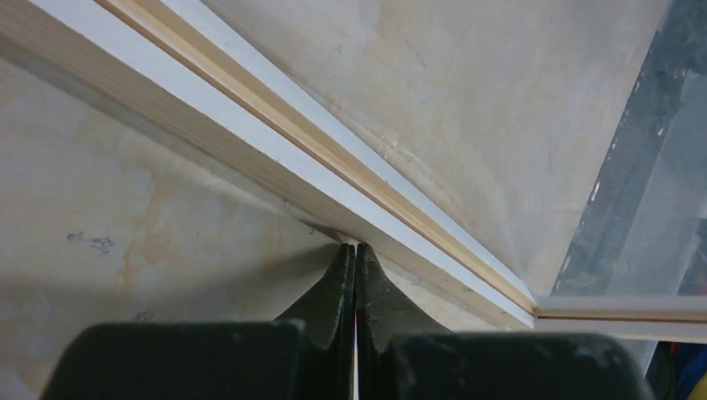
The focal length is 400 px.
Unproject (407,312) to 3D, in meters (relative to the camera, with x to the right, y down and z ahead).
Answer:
(0.011, 0.023, 0.082)

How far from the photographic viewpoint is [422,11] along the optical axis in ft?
0.492

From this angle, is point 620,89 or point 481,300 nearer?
point 481,300

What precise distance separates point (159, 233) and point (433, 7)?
127 millimetres

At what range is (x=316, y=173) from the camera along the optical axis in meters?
0.130

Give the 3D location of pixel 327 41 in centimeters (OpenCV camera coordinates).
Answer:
(-0.8, -5.0, 12.6)

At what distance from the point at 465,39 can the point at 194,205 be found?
0.429ft

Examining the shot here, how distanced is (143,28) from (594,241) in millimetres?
369

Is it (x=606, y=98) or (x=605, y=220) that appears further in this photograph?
(x=605, y=220)

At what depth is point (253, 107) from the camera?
0.375ft

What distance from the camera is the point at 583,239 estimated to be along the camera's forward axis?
33.0 cm

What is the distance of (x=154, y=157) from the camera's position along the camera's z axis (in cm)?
10.1

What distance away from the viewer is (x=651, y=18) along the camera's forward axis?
31.1cm

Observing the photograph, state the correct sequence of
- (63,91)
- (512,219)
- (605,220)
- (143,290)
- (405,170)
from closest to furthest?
(63,91) → (143,290) → (405,170) → (512,219) → (605,220)

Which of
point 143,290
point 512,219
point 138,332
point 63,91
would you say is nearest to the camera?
point 138,332

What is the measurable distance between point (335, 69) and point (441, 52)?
2.14 inches

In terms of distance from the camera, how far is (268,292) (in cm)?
13.5

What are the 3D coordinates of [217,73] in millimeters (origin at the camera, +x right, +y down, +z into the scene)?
(-37, -34, 107)

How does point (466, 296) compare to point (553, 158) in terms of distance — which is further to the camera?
point (553, 158)

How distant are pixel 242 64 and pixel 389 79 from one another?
0.190ft

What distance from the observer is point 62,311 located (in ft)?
0.314

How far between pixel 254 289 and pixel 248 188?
0.113 feet

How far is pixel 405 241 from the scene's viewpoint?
6.45 inches
